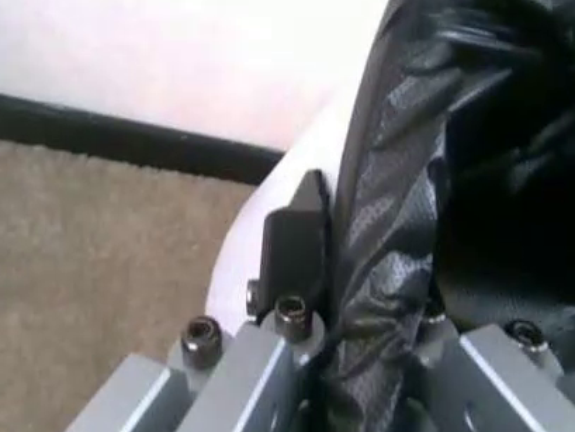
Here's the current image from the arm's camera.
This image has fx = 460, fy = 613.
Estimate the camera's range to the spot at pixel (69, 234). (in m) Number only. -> 0.490
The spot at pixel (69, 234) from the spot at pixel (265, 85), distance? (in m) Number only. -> 0.247
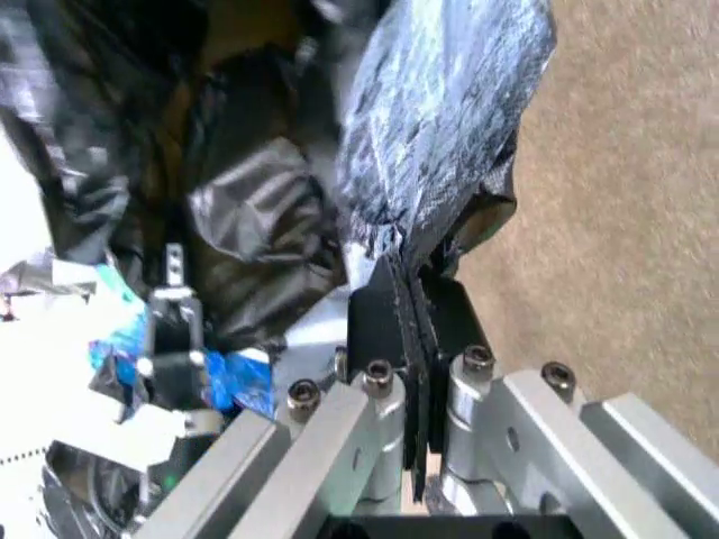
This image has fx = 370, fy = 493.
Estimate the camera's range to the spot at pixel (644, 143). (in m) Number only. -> 0.391
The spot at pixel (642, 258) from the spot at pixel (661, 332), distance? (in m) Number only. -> 0.061
